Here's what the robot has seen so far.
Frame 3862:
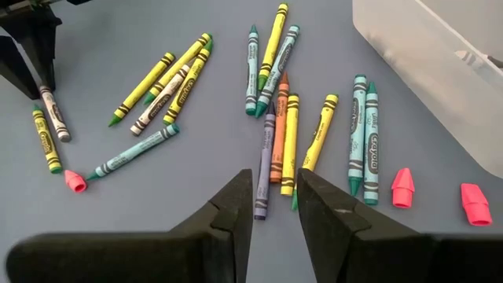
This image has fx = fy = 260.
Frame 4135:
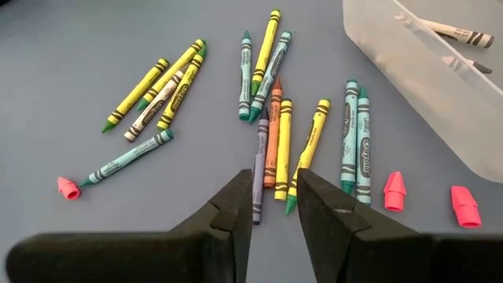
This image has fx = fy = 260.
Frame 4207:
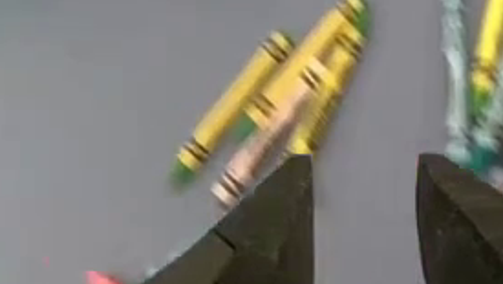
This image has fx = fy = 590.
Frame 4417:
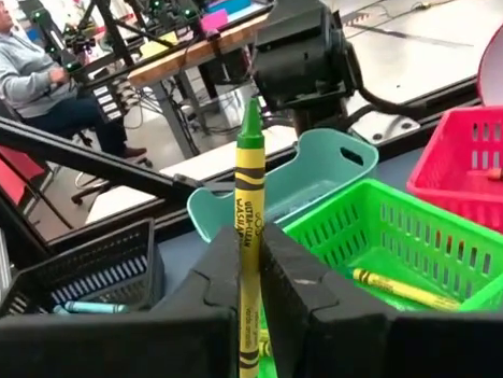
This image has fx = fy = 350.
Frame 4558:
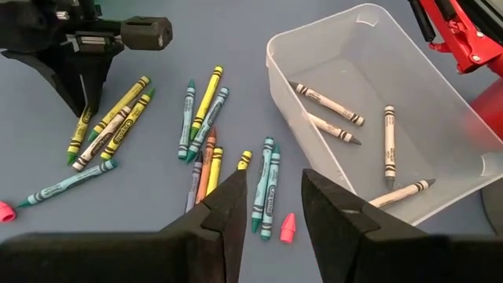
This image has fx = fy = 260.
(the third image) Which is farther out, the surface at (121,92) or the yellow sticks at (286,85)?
The surface at (121,92)
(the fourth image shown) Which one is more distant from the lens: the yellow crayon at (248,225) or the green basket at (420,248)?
The green basket
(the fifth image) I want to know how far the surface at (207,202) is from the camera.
Roughly 0.07 meters
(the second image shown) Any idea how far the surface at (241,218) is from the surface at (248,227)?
Roughly 0.02 meters
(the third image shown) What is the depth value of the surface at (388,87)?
Roughly 0.26 meters
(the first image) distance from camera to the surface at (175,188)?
Roughly 0.20 meters
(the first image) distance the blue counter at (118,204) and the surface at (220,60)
Roughly 0.15 meters
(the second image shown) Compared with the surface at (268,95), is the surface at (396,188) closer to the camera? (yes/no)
Yes
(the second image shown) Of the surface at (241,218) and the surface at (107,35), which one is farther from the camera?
The surface at (107,35)
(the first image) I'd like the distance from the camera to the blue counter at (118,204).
Roughly 0.21 meters
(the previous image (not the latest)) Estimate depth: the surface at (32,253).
Roughly 0.37 meters
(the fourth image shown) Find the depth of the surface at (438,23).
Roughly 3.06 meters
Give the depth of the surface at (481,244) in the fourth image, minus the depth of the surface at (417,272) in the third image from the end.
-0.03 meters
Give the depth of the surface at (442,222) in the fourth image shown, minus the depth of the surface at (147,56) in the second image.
-0.05 meters
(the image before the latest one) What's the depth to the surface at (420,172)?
Roughly 0.25 meters
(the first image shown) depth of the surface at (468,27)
Roughly 0.19 meters
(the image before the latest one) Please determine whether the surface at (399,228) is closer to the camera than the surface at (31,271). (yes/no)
Yes
